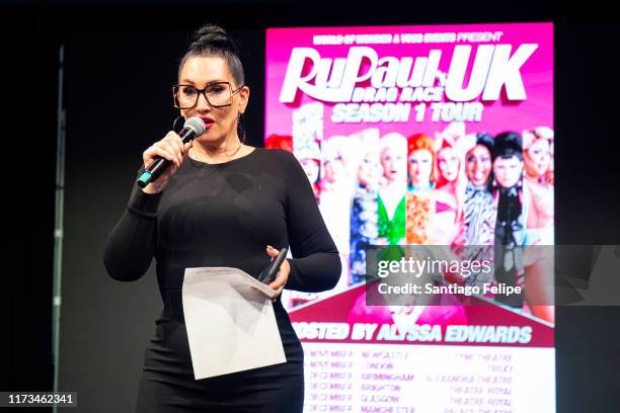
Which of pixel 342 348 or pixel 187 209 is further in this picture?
pixel 342 348

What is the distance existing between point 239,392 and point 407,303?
7.75 ft

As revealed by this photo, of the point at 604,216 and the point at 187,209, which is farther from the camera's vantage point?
the point at 604,216

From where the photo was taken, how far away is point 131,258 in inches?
50.9

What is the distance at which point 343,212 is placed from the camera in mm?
3590

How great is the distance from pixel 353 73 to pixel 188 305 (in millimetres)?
2540

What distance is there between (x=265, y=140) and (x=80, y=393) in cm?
170

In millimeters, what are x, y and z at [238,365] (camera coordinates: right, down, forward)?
(-131, 294, 1297)

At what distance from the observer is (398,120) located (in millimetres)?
3611

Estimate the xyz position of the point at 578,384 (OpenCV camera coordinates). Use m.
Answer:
(1.36, 0.90, 3.57)

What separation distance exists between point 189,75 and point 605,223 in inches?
112

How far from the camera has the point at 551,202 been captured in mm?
3498

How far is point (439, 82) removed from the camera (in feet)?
11.8

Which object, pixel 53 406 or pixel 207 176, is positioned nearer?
pixel 207 176

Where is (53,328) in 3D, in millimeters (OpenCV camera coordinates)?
(-1452, 690, 3982)

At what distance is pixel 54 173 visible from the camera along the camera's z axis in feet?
13.3

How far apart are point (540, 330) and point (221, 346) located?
2601mm

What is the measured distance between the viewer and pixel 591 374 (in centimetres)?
357

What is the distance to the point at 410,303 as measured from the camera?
11.7 ft

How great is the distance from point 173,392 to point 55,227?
2985 mm

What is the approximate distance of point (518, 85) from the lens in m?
3.54
